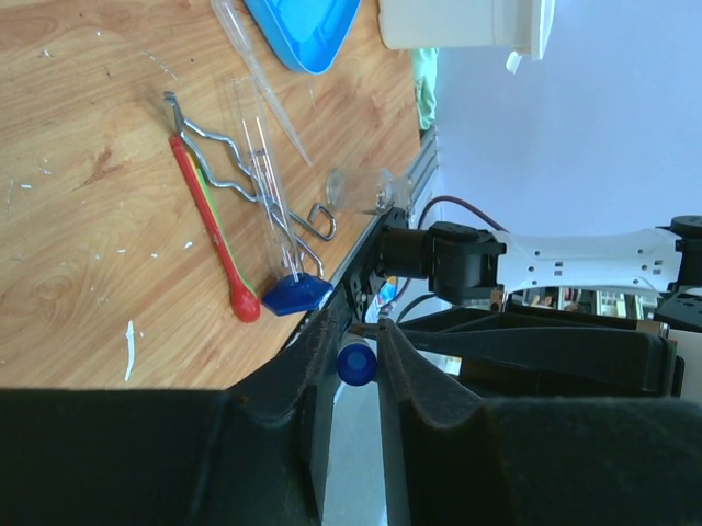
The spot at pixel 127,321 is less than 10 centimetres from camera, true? no
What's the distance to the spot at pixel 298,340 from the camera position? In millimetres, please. 113 millimetres
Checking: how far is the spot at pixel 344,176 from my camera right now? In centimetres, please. 42 centimetres
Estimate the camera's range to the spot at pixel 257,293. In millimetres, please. 340 millimetres
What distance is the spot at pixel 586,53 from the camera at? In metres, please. 0.60 metres
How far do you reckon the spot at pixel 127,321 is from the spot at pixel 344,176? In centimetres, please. 25 centimetres
